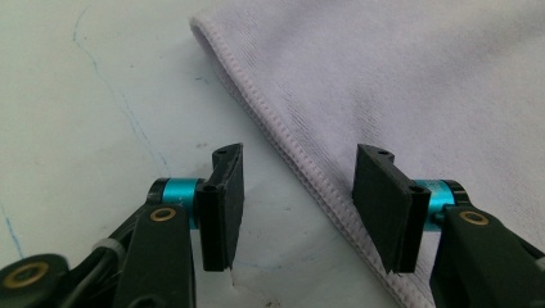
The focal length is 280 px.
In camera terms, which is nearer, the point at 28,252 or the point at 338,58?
the point at 28,252

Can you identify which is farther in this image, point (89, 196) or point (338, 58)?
point (338, 58)

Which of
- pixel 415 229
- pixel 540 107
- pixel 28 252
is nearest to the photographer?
pixel 415 229

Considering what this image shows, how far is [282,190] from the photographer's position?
0.356 ft

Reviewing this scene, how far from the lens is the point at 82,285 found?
0.177 ft

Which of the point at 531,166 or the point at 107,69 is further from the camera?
the point at 107,69

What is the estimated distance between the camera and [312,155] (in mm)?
96

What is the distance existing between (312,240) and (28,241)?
3.90 inches

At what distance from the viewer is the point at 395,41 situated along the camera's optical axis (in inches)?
5.33

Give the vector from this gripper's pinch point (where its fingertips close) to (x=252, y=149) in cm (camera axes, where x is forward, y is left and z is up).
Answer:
(0.3, 1.8, 0.8)

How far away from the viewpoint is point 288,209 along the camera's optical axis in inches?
4.15

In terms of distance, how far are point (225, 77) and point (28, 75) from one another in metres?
0.09

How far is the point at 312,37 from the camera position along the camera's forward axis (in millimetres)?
128

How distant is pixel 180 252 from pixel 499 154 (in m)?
0.12

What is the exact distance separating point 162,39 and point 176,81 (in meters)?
0.03

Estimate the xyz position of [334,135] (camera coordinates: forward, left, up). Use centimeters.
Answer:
(10.1, -2.3, 0.7)

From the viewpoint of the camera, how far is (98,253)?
0.201 ft

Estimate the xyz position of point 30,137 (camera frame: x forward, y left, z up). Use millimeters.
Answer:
(112, 98, 6)

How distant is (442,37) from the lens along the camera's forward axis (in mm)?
139

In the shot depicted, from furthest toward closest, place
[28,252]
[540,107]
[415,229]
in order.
[540,107], [28,252], [415,229]

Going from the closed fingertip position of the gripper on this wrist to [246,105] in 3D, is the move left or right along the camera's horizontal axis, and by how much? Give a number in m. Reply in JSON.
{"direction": "left", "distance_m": 0.021}

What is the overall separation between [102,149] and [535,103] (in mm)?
188

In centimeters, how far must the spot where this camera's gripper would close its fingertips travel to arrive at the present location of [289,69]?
4.1

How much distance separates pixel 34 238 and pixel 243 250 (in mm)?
73

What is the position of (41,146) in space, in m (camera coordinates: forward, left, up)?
(0.111, 0.092, 0.003)

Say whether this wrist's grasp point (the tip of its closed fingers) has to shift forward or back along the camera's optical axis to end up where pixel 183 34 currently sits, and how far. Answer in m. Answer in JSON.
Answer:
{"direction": "forward", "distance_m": 0.030}

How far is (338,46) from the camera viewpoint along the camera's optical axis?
12.8cm
